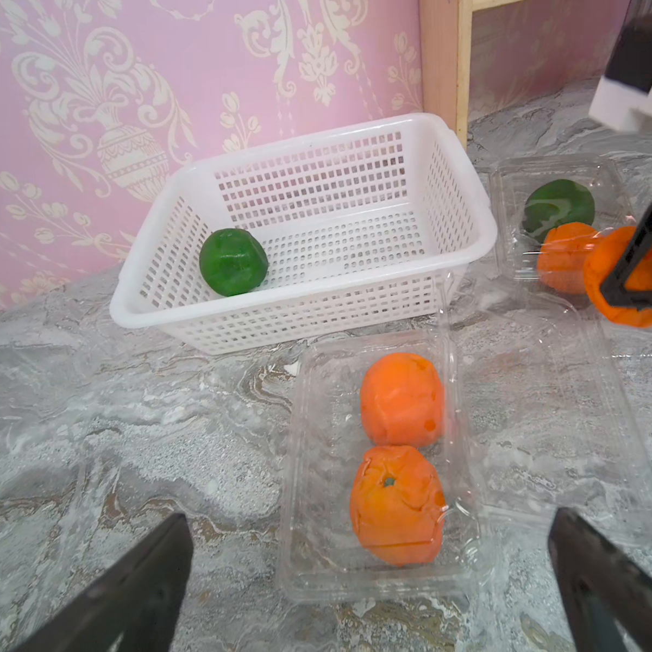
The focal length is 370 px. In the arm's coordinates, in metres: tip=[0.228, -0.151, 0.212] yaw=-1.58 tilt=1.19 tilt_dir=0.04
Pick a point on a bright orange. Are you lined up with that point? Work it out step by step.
Bright orange: at (399, 506)
Going straight down, the gripper lands at: (411, 610)
Gap right in the image ≈ -0.001 m
Gap up in the image ≈ 0.045 m
Image right, in the arm's axes = (cos(yaw), sin(yaw)) = (cos(-1.58), sin(-1.58)) = (-0.009, -1.000)
Image up, in the arm's axes = (-sin(yaw), cos(yaw)) = (1.000, -0.009)
Move = gap right × image right + gap up × image up = -0.001 × (-0.009, -1.000) + 0.045 × (1.000, -0.009) = (0.045, 0.001) m
New position = tip + move = (0.228, -0.151) + (0.045, 0.001) = (0.273, -0.150) m
Length of the move = √(0.045² + 0.001²) = 0.045 m
Lined up (within 0.02 m)? 0.045 ≥ 0.02, so no
